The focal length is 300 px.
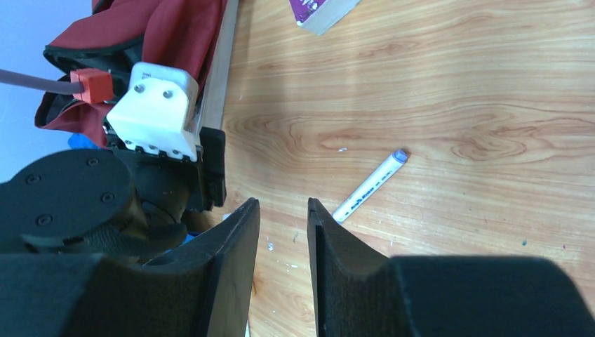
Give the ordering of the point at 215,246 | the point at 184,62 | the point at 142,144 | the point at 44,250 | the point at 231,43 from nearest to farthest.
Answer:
the point at 215,246 < the point at 44,250 < the point at 142,144 < the point at 184,62 < the point at 231,43

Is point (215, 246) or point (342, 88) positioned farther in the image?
point (342, 88)

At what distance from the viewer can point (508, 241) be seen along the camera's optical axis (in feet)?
0.699

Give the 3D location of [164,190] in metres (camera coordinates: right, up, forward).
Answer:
(-0.105, -0.019, 0.242)

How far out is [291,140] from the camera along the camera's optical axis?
339mm

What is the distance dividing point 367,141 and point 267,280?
0.735ft

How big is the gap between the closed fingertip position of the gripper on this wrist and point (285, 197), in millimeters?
205

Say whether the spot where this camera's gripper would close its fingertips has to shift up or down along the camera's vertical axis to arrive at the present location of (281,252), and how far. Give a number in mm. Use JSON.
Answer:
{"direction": "down", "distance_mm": 84}

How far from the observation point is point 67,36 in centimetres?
34.3

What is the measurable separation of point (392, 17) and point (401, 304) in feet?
0.895

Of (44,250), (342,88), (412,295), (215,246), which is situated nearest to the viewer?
(412,295)

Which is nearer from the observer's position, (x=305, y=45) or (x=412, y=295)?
(x=412, y=295)

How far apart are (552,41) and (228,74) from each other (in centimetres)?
33.3

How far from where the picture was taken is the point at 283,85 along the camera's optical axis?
339 mm

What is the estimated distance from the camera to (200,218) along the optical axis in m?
0.477

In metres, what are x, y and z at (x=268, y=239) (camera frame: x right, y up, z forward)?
(-0.033, -0.091, 0.378)

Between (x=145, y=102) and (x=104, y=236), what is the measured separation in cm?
9.3

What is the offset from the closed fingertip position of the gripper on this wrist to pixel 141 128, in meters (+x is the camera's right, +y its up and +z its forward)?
(-0.100, 0.046, 0.058)

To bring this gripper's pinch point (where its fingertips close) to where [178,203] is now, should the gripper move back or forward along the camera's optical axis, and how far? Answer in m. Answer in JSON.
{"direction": "forward", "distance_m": 0.103}

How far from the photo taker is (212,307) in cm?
6.6

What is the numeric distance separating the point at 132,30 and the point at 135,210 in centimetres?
28.1

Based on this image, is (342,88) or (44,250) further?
(342,88)

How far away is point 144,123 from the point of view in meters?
0.201

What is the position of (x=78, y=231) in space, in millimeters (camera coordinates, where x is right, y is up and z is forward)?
(-101, -30, 140)

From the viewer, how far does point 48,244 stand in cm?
13.8

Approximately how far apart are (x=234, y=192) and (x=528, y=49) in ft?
1.120

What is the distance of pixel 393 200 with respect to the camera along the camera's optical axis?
0.267 metres
